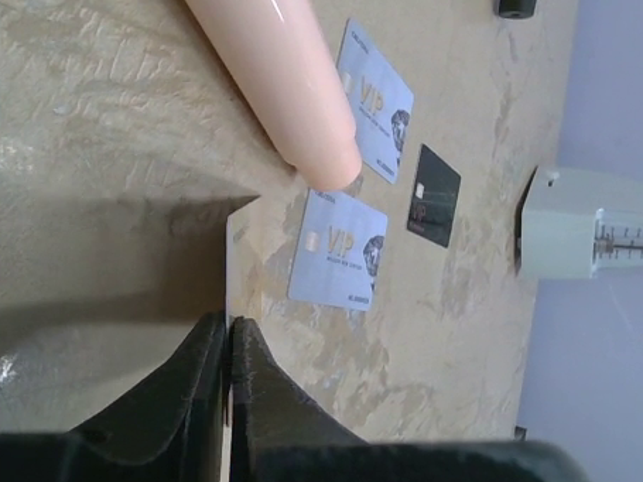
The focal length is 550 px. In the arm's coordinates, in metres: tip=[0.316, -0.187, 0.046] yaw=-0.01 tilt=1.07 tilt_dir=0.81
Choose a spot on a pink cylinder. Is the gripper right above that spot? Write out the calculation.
Pink cylinder: pixel (250, 6)
Where the gripper would land: (139, 304)
Gap right in the image ≈ 0.016 m
Gap up in the image ≈ 0.086 m
Image right, in the arm's axes = (cos(yaw), sin(yaw)) = (cos(-0.01), sin(-0.01)) = (1.000, -0.010)
Image up, in the arm's axes = (-sin(yaw), cos(yaw)) = (0.010, 1.000)
Move = gap right × image right + gap up × image up = 0.016 × (1.000, -0.010) + 0.086 × (0.010, 1.000) = (0.017, 0.086) m
New position = tip + move = (0.316, -0.187) + (0.017, 0.086) = (0.333, -0.101) m
Length of the move = √(0.017² + 0.086²) = 0.088 m
Lined up (within 0.02 m)? 0.088 ≥ 0.02, so no
